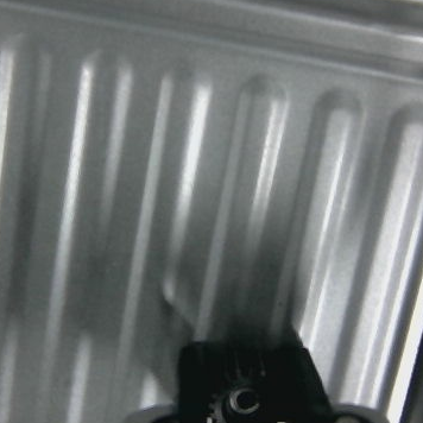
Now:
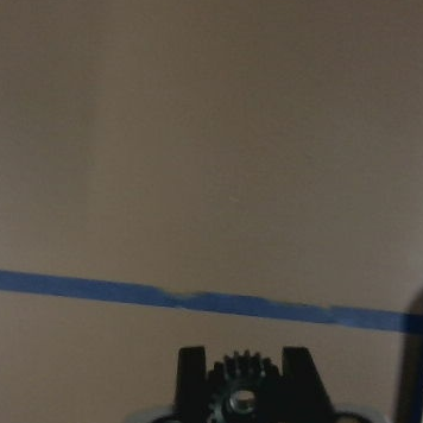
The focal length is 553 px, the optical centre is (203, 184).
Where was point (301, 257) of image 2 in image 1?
out of view
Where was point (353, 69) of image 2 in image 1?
out of view
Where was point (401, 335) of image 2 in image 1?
out of view
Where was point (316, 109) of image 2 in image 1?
out of view
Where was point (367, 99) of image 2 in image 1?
out of view
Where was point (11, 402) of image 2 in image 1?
out of view
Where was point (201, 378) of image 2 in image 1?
on the gripper
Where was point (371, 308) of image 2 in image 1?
out of view
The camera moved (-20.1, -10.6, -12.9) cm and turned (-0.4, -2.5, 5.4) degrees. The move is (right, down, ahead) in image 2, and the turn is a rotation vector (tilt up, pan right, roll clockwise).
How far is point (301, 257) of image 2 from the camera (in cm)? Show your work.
Match in image 1: out of view, so can't triangulate
Estimated depth ≈ 26.0 cm
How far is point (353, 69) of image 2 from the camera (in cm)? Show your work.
Match in image 1: out of view, so can't triangulate
Estimated depth ≈ 24.4 cm
